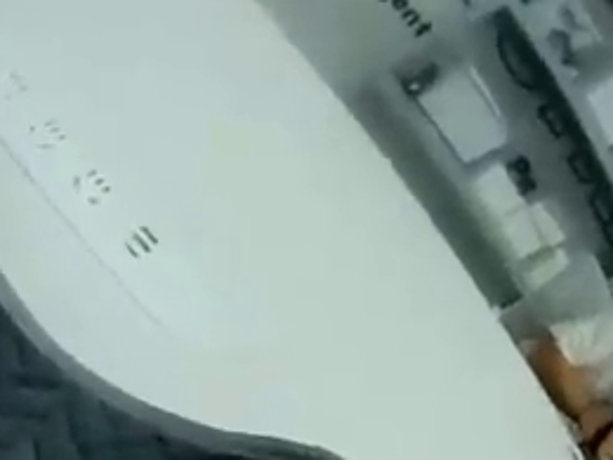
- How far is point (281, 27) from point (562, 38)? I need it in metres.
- 1.36 m
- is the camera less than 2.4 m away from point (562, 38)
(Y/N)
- Y
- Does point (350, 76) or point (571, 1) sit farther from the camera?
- point (350, 76)
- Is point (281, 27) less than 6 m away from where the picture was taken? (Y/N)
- Y
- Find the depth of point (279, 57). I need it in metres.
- 0.65 m
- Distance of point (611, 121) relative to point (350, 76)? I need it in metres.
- 1.28 m
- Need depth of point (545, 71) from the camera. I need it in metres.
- 2.18 m
